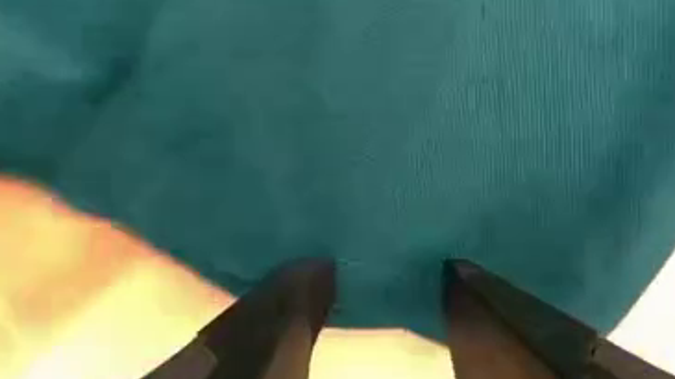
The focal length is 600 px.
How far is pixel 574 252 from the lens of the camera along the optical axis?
0.122 metres

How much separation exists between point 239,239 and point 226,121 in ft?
0.078

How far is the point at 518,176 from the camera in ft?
0.382

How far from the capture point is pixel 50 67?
0.100 metres

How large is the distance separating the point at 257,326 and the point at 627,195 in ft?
0.270

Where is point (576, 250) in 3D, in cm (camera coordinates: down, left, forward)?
(1.2, -4.8, 12.2)

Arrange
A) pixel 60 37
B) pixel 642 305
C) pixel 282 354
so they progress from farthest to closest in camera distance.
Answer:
pixel 642 305, pixel 60 37, pixel 282 354

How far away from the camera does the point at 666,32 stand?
0.110m

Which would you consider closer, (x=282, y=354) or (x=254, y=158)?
(x=282, y=354)

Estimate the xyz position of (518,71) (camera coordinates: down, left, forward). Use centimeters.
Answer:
(-2.2, -3.3, 11.0)

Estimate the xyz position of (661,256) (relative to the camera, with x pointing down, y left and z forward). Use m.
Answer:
(0.014, -0.070, 0.131)

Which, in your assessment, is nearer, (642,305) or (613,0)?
(613,0)

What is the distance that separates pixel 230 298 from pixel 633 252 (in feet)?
0.273

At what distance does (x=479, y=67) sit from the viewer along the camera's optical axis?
10.9 centimetres

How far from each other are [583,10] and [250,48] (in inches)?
2.35

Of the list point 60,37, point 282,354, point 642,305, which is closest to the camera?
point 282,354

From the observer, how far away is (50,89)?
101mm

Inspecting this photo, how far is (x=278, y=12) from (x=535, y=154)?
0.055m

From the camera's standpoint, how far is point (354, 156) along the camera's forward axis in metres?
0.112

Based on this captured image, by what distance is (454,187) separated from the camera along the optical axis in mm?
116

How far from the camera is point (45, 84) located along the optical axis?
100 mm

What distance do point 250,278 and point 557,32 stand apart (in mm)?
74
